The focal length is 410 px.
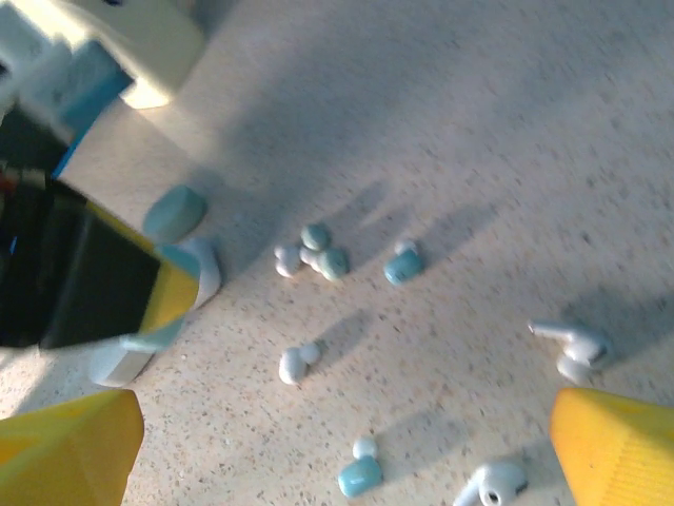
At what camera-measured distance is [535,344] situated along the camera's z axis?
0.619 feet

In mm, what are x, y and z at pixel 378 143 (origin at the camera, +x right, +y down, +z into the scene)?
(29, -82, 297)

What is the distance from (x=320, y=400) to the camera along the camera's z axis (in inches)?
9.23

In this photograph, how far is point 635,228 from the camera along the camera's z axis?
0.615 feet

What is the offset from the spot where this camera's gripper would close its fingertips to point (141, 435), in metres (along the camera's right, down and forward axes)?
(-0.046, 0.006, 0.001)

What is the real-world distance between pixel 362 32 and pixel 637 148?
255 millimetres

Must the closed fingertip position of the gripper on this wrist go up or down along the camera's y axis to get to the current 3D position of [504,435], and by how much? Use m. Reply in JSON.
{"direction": "down", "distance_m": 0.044}

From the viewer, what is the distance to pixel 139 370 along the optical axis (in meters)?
0.32

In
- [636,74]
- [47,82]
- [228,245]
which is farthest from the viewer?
[228,245]

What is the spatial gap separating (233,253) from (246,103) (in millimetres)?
180

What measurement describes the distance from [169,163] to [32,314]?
0.33 metres

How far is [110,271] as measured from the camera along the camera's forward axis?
16.9 centimetres

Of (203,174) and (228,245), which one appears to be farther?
(203,174)

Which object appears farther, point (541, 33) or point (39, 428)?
point (541, 33)

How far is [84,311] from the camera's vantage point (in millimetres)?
167

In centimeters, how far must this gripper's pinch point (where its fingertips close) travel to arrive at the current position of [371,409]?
13.3

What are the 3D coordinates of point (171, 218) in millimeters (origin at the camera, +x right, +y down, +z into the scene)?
(-145, -33, 357)

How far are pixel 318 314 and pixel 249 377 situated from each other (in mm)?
63

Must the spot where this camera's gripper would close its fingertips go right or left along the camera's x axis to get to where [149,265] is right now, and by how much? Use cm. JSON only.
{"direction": "left", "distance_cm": 8.4}

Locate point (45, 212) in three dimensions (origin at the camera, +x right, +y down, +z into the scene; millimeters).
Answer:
(-115, -18, 160)

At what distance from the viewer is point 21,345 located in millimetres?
158

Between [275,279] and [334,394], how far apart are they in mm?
97

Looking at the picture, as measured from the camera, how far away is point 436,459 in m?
0.19

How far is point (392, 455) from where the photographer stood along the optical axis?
20.1 centimetres

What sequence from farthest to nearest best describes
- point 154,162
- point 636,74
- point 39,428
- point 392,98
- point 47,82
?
point 154,162
point 392,98
point 636,74
point 47,82
point 39,428
